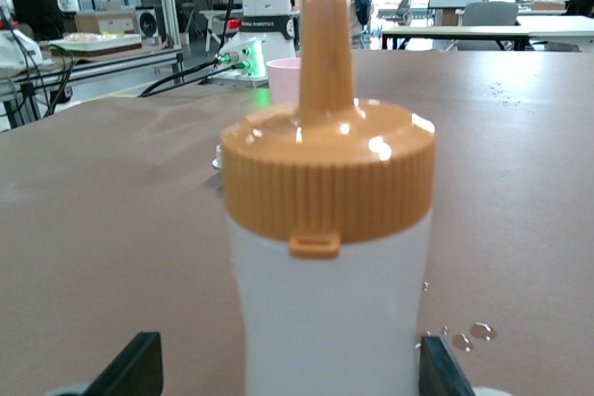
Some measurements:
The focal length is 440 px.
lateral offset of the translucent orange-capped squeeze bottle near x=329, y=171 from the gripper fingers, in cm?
right by 1.1 centimetres
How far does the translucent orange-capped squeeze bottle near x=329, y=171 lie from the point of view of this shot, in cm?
8.8 centimetres
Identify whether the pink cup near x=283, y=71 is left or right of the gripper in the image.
left
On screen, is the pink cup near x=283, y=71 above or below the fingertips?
above
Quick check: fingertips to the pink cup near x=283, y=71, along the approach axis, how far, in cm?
29.7 centimetres
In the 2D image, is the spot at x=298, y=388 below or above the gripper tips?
below
